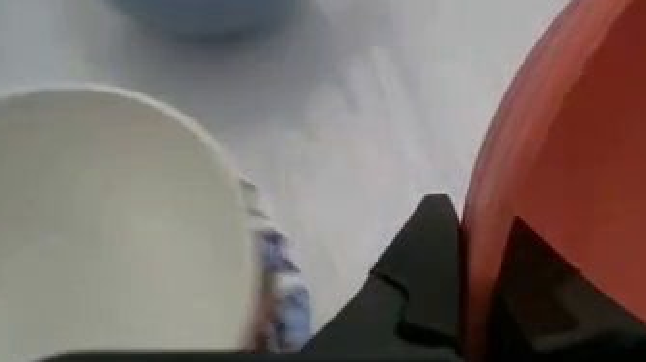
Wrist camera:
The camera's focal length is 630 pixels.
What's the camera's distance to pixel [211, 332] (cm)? 27.7
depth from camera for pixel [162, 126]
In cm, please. 24.9
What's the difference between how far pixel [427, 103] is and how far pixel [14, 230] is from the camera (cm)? 10.9
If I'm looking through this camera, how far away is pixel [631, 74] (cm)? 10.6
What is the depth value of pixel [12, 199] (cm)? 26.0
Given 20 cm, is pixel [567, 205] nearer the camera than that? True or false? true
